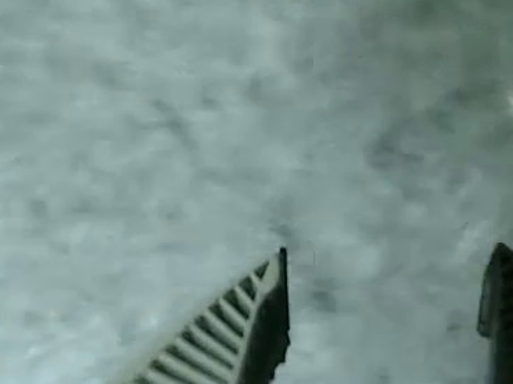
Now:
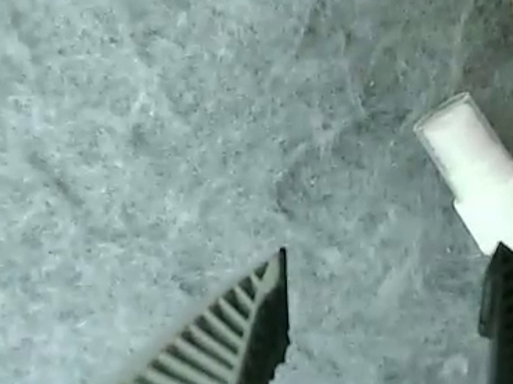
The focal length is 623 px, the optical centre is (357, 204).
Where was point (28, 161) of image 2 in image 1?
[156, 105]
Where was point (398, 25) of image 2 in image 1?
[503, 8]
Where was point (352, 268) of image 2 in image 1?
[437, 225]
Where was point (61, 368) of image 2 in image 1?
[165, 294]
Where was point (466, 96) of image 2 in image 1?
out of view
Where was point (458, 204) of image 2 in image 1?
out of view
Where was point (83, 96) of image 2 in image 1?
[212, 49]
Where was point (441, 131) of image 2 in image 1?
out of view
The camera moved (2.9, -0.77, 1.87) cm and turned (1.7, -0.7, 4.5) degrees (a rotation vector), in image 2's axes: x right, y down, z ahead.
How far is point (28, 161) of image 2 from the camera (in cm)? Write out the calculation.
In image 1: (156, 105)
Lens distortion: small
Corrected for the turn = (156, 105) rotated by (-1.7, 0.7, -4.5) degrees = (159, 140)
Parallax in x = 159 - 28 = 131 px
Pixels from centre = 159 - 357 = -198 px
Depth = (focal length × move right - pixels from centre × move ahead) / parallax = (623 × 2.9 - (-198) × 1.87) / 131 = (1806.7 - (-370.26)) / 131 = 2176.96 / 131 = 16.6 cm
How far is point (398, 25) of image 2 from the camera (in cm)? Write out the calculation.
In image 1: (503, 8)
Lens distortion: small
Corrected for the turn = (503, 8) rotated by (-1.7, 0.7, -4.5) degrees = (495, 17)
Parallax in x = 495 - 398 = 97 px
Pixels from centre = 495 - 357 = 138 px
Depth = (focal length × move right - pixels from centre × move ahead) / parallax = (623 × 2.9 - 138 × 1.87) / 97 = (1806.7 - 258.06) / 97 = 1548.64 / 97 = 16.0 cm
